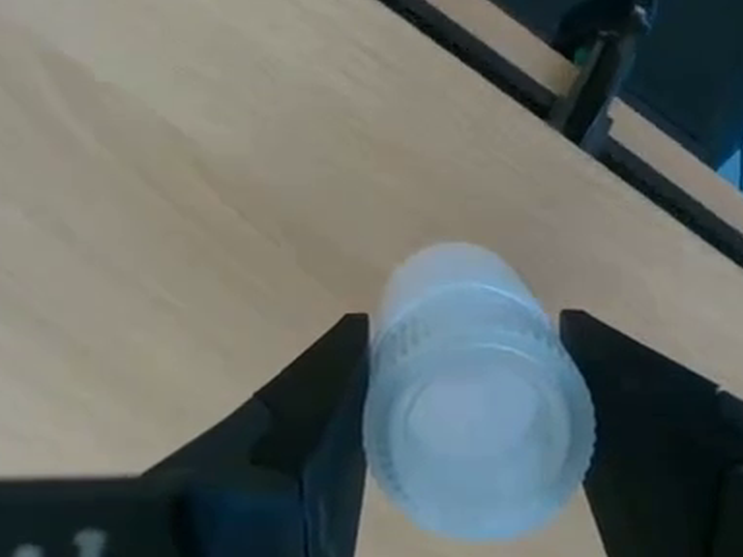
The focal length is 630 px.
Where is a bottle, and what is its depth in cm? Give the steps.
Position in the image: (478, 407)
Edge pixels: (368, 392), (587, 392)
Span in pixels = 587 − 368 = 219 px
Actual span ≈ 2.9 cm
Distance from the camera = focal length × actual span ÷ span in pixels = 630 × 2.9 ÷ 219 = 8.3 cm
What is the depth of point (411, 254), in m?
0.146
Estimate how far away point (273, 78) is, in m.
0.138
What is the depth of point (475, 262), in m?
0.127
